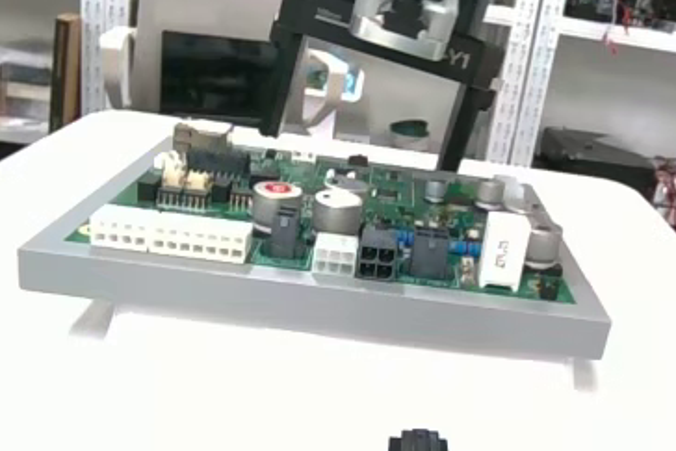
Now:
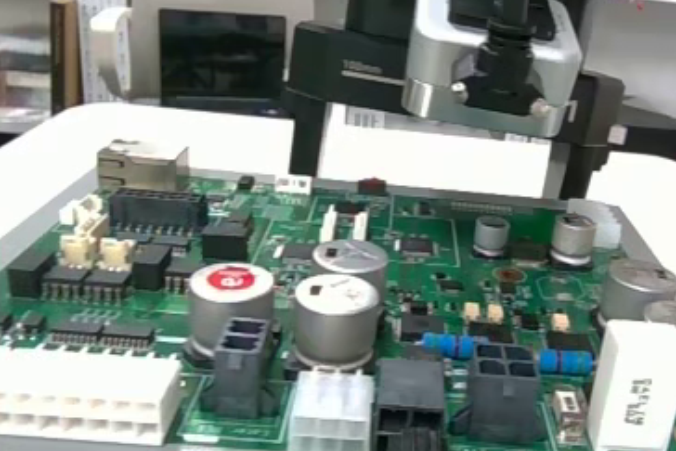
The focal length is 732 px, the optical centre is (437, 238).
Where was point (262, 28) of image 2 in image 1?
[255, 53]
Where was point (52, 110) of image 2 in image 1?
[51, 121]
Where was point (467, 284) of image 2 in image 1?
[417, 214]
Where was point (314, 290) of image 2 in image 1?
[325, 195]
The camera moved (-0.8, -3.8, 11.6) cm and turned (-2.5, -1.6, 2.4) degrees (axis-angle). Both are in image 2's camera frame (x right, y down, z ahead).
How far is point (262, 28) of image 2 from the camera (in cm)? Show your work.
In image 1: (255, 53)
Lens distortion: small
Without the rotation = (255, 53) rotated by (2.5, 1.6, -2.4) degrees = (266, 27)
Disparity in x = 266 - 262 = 4 px, too small to triangulate
Depth by eye ~ 178.5 cm
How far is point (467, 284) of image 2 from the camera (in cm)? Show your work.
In image 1: (417, 214)
Lens distortion: small
Without the rotation = (417, 214) rotated by (2.5, 1.6, -2.4) degrees = (436, 182)
Disparity in y = 182 - 284 = -102 px
Pixels from centre = 182 - 238 = -56 px
Depth = (focal length * move down - pixels from centre * move ahead) / disparity = (732 * (-3.8) - (-56) * 11.6) / (-102) = (-2781.6 - (-649.6)) / (-102) = -2132 / (-102) = 20.9 cm
